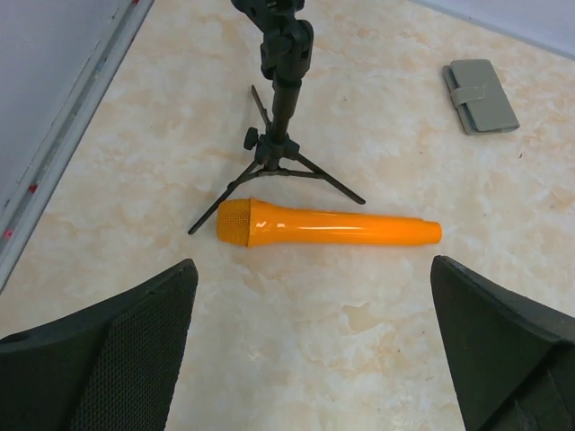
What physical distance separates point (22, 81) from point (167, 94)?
13.3cm

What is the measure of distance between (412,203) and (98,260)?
1.095 feet

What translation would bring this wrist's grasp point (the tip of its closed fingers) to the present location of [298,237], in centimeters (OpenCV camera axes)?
(0.0, 0.2, 23.1)

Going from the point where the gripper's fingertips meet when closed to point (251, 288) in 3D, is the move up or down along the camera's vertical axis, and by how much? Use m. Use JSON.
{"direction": "down", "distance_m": 0.053}

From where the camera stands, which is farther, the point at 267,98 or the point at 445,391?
the point at 267,98

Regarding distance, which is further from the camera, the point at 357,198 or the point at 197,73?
the point at 197,73

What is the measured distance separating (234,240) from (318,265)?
0.09m

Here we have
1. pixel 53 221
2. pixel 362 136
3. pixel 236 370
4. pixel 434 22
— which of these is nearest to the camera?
pixel 236 370

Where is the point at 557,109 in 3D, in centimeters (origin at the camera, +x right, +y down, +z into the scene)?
(38.5, -15.2, 52.1)

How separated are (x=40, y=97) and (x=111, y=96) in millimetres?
66

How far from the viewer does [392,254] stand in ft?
1.37

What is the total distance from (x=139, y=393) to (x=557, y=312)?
0.10 m

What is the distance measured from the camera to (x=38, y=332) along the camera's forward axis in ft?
0.28

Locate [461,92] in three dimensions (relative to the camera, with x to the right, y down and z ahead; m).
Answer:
(0.222, -0.158, 0.479)

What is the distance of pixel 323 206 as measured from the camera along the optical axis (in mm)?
424

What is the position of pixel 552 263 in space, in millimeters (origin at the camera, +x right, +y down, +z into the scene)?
(316, 58, 438)

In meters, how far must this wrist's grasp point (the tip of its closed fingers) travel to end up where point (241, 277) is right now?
0.25

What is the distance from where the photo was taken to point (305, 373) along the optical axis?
14.42 inches

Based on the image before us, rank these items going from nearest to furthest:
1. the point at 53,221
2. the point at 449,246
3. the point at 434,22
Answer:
1. the point at 53,221
2. the point at 449,246
3. the point at 434,22

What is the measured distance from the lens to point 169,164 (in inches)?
16.51

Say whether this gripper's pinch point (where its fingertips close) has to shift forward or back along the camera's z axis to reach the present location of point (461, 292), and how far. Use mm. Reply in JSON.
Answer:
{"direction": "back", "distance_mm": 37}

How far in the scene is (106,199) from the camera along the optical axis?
39.9cm

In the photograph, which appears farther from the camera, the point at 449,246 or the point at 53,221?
the point at 449,246

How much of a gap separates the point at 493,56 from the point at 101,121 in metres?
0.53

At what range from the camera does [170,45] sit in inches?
18.52

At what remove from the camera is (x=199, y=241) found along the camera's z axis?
396 mm

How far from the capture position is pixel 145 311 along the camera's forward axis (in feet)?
0.34
